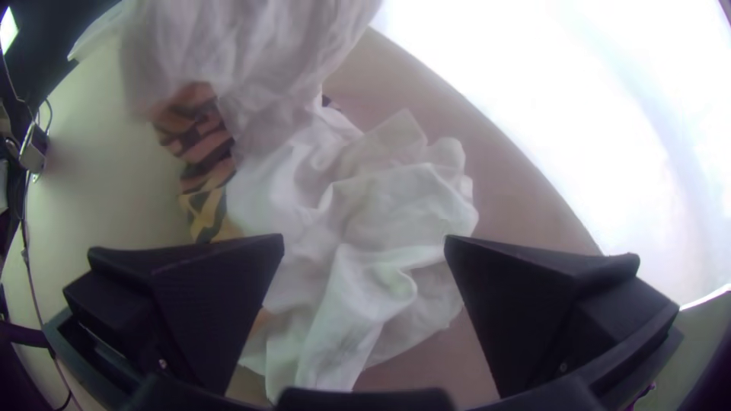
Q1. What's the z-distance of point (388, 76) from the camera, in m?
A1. 0.337 m

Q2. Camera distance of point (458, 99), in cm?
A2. 33.7 cm

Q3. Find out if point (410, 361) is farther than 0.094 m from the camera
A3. yes

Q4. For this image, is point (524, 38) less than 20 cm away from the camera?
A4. no

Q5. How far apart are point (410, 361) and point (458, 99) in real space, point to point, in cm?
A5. 32.2 cm

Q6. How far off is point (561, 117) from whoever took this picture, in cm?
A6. 41.5 cm

